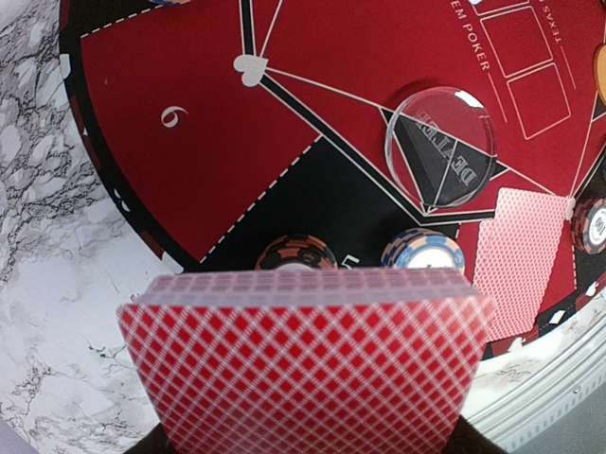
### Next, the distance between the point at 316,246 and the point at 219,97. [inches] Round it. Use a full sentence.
The distance of the point at 316,246 from the point at 219,97 is about 3 in.

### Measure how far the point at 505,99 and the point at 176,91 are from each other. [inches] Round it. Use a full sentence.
A straight line from the point at 505,99 to the point at 176,91 would be 7 in long.

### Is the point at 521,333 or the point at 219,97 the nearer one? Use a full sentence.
Of the point at 521,333 and the point at 219,97, nearest the camera position is the point at 219,97.

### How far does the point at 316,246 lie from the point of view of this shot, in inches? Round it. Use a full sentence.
As far as I can tell, the point at 316,246 is 6 in from the camera.

